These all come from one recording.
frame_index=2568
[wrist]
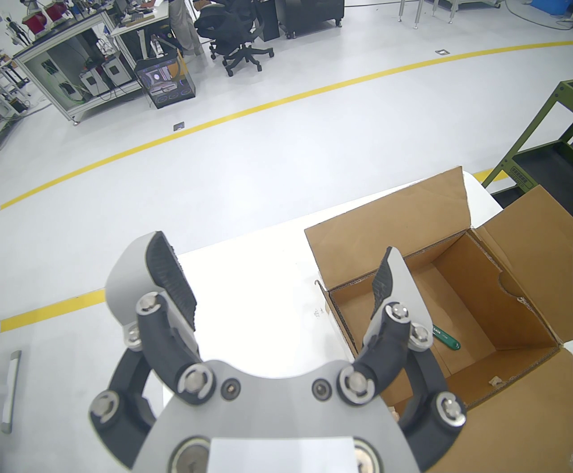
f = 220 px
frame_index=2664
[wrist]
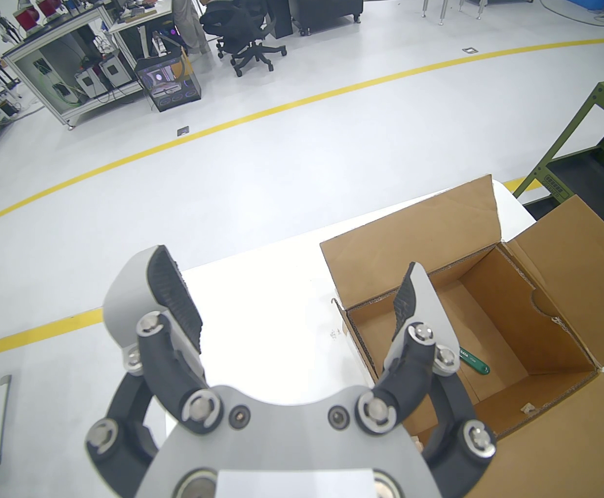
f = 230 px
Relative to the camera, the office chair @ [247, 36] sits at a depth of 2.30 m.
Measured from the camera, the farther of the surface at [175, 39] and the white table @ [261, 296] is the surface at [175, 39].
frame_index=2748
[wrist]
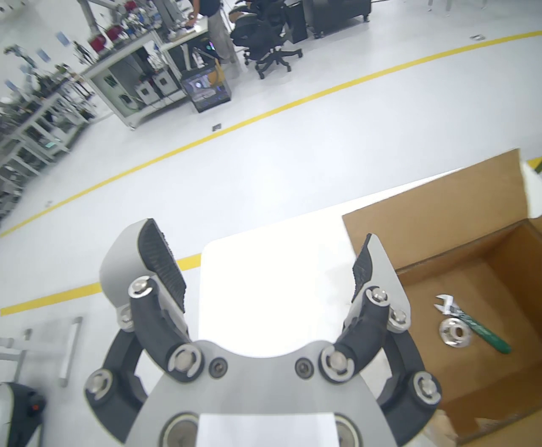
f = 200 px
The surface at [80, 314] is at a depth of 1.51 m.
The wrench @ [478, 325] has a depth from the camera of 0.37 m.
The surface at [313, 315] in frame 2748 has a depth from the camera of 0.48 m.
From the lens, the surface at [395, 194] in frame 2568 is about 0.37 m away.
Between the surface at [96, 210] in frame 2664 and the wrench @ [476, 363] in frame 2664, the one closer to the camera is the wrench @ [476, 363] in frame 2664.
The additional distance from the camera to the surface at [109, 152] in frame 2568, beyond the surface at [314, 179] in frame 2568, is 0.56 m.
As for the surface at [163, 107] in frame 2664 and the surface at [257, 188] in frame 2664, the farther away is the surface at [163, 107] in frame 2664.
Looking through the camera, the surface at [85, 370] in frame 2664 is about 1.13 m away.
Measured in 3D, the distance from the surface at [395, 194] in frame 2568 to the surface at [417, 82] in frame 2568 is 2.41 m.
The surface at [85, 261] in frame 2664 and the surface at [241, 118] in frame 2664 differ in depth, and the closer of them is the surface at [85, 261] in frame 2664.
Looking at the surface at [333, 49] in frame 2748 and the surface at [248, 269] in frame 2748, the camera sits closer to the surface at [248, 269] in frame 2748.
